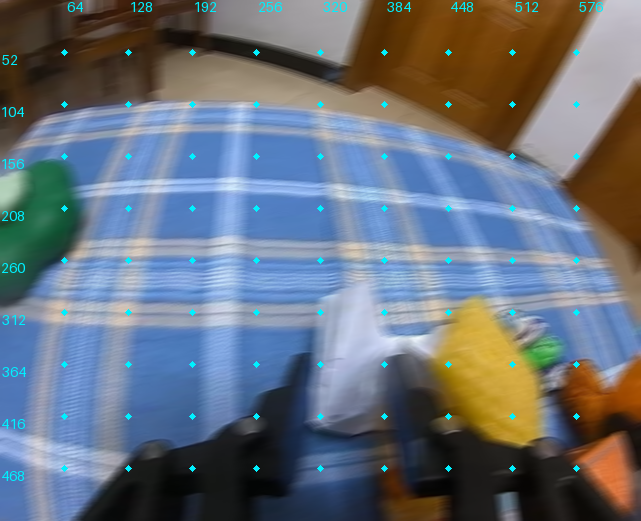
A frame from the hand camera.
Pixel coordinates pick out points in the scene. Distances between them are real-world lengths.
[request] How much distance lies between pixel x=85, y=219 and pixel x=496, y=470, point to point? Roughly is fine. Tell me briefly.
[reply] Pixel x=85, y=219 and pixel x=496, y=470 are 0.22 m apart.
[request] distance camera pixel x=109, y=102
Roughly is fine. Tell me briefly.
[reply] Measured from the camera, pixel x=109, y=102 is 1.24 m away.
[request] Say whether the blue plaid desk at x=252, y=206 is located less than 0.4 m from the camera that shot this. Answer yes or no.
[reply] Yes
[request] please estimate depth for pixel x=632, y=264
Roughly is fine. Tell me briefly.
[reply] Pixel x=632, y=264 is at a depth of 1.37 m.
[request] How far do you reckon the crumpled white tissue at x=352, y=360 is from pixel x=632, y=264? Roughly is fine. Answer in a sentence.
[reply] The crumpled white tissue at x=352, y=360 and pixel x=632, y=264 are 2.34 m apart.
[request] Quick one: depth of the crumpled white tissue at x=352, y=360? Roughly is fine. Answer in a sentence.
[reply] Measured from the camera, the crumpled white tissue at x=352, y=360 is 0.12 m away.
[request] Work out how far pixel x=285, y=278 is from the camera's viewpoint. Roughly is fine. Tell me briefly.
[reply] Pixel x=285, y=278 sits 0.15 m from the camera.
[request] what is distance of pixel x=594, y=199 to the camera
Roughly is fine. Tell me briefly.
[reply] The z-distance from the camera to pixel x=594, y=199 is 1.47 m.
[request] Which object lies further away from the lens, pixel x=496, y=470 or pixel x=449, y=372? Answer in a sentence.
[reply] Of pixel x=496, y=470 and pixel x=449, y=372, the one sitting further away is pixel x=449, y=372.
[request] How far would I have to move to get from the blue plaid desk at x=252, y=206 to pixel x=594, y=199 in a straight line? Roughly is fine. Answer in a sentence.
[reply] The blue plaid desk at x=252, y=206 and pixel x=594, y=199 sit about 2.19 m from each other.
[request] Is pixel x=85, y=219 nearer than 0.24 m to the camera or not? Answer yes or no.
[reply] Yes
